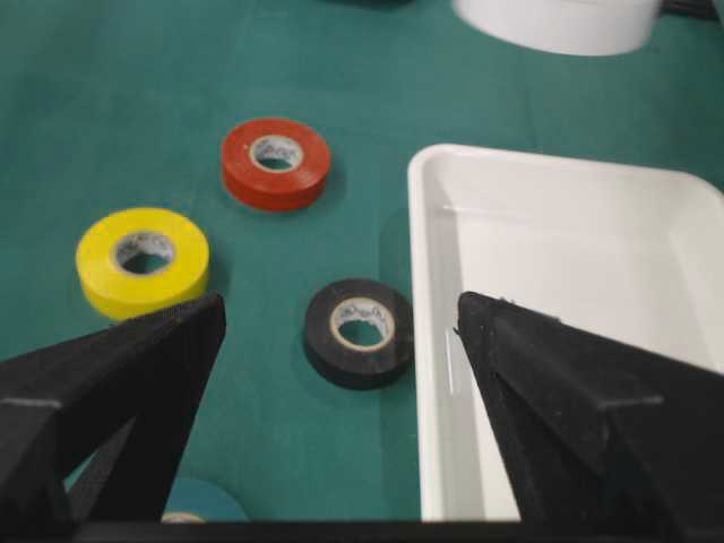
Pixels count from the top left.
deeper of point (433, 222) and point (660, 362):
point (433, 222)
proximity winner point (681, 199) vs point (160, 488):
point (160, 488)
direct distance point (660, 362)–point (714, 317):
41.1 centimetres
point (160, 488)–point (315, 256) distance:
34.6 centimetres
